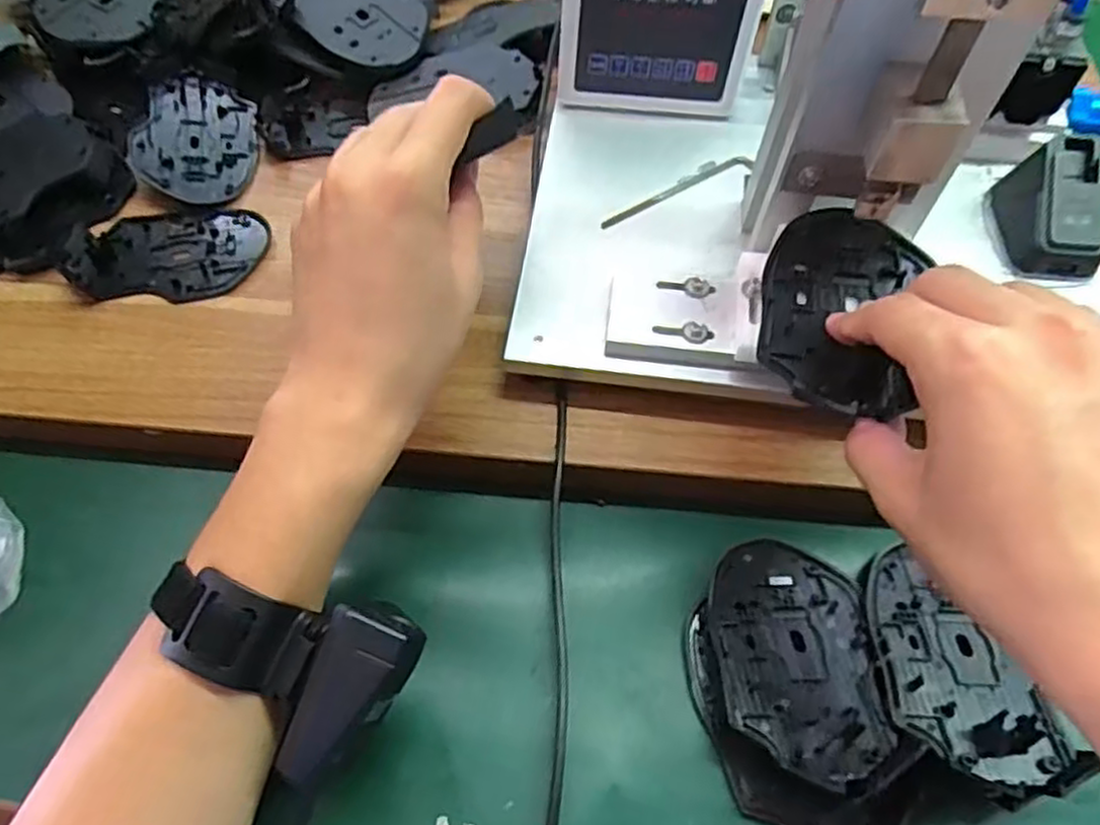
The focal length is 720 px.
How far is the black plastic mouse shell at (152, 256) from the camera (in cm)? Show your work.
Endpoints: (59, 265), (268, 252)
Real size ~ 12.5 cm
Apparent size = sqrt((268 - 59)**2 + (265 - 252)**2) = 209 px
Distance = focal length * real size / apparent size = 720 * 12.5 / 209 = 43.1 cm
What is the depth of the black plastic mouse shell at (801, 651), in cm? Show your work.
Endpoints: (765, 538), (835, 794)
Real size ~ 11.7 cm
Apparent size = sqrt((835 - 765)**2 + (794 - 538)**2) = 265 px
Distance = focal length * real size / apparent size = 720 * 11.7 / 265 = 31.8 cm
